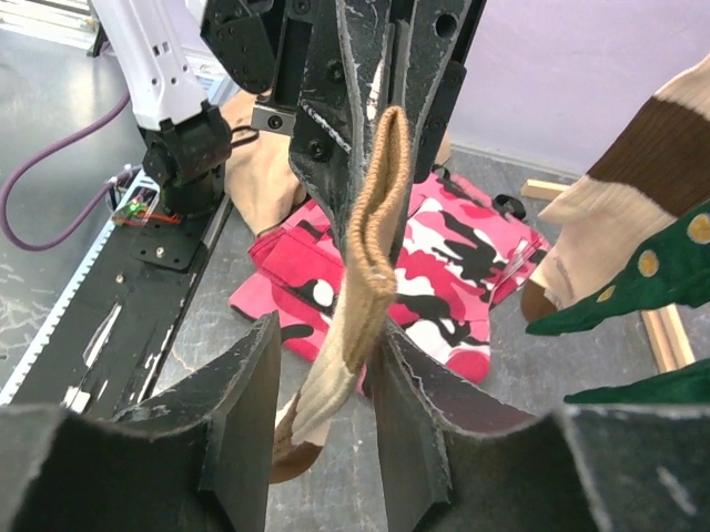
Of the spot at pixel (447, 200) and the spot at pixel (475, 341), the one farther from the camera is the spot at pixel (447, 200).
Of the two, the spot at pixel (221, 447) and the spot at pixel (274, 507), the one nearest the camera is the spot at pixel (221, 447).
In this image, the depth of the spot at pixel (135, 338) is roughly 491 mm.
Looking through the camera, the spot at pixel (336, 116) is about 176 mm away.
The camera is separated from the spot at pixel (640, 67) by 681 mm.
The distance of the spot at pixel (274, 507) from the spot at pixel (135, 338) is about 221 mm.
